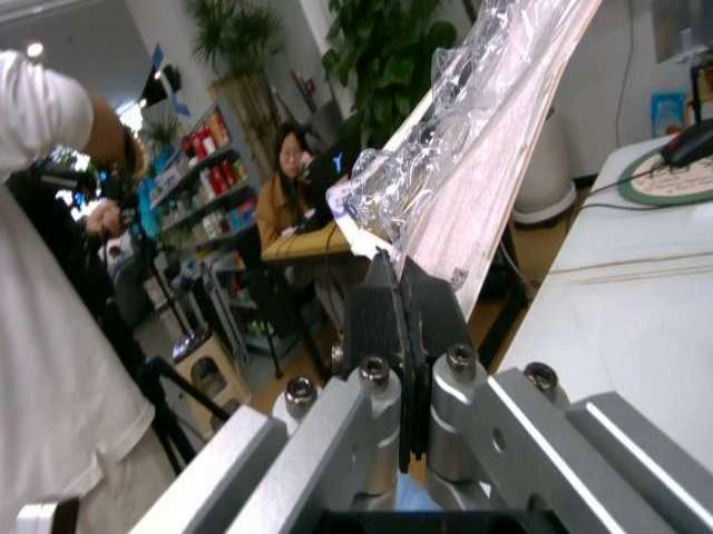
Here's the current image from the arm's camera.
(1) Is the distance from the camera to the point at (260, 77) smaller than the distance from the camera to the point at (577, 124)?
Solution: no
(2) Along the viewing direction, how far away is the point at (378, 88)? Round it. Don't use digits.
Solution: two hundred fifty centimetres
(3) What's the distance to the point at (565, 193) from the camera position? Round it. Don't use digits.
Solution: two hundred twenty-four centimetres
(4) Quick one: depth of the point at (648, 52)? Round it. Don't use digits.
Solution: one hundred ninety-four centimetres
